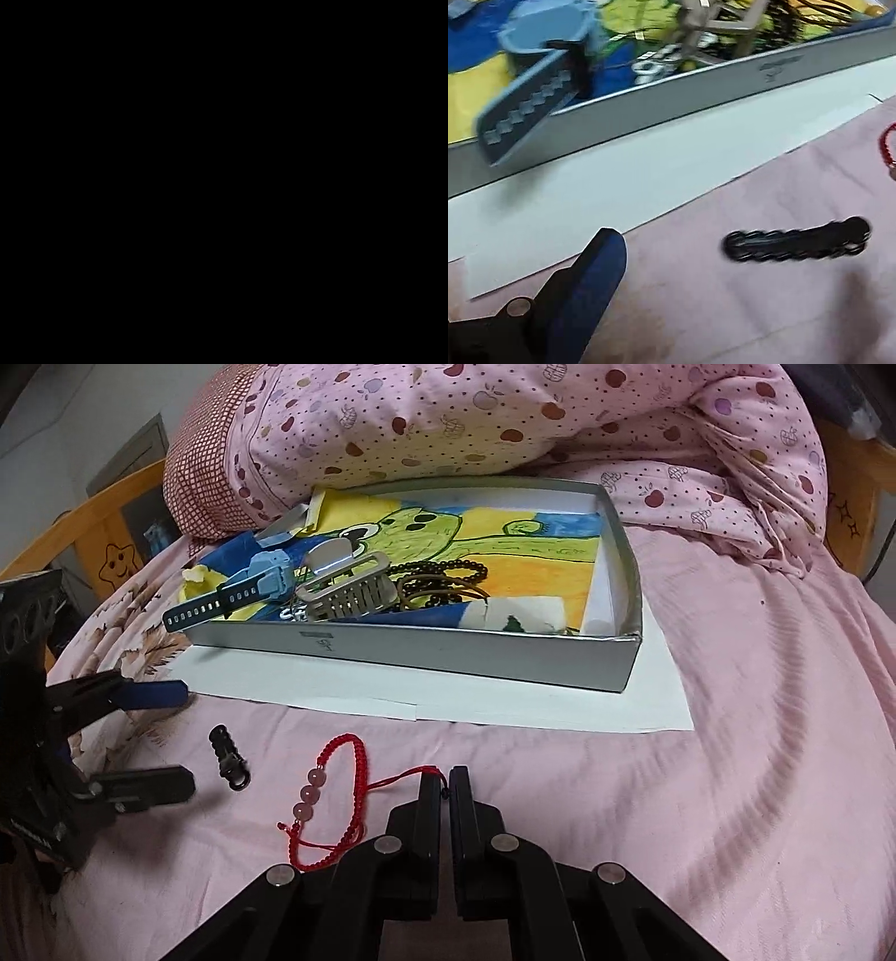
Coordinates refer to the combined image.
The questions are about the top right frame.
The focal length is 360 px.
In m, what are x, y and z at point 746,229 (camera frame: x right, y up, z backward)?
(0.029, -0.019, -0.138)

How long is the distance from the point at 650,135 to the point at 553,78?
5.8 cm

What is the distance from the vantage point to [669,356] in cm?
11.1

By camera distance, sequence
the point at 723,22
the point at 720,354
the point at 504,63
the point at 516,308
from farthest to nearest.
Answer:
the point at 504,63 > the point at 723,22 > the point at 720,354 > the point at 516,308

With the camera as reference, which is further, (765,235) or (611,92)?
(611,92)

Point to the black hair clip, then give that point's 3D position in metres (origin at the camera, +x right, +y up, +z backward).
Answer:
(795,245), at (0.047, -0.025, -0.131)

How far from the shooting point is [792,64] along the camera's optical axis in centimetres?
16.4

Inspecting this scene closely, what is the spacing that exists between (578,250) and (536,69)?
2.69 inches

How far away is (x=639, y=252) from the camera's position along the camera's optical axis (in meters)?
0.135

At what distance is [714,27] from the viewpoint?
0.154 metres

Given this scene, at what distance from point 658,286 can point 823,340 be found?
62mm

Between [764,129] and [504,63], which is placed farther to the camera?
[504,63]

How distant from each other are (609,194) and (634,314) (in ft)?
0.170

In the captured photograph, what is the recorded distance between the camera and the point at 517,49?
13.8 cm

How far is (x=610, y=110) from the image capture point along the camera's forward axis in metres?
0.146

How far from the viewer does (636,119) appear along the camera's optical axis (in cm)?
15.9

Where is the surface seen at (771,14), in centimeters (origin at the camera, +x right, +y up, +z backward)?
(6.1, 10.8, -20.5)

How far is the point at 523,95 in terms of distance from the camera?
4.48 inches
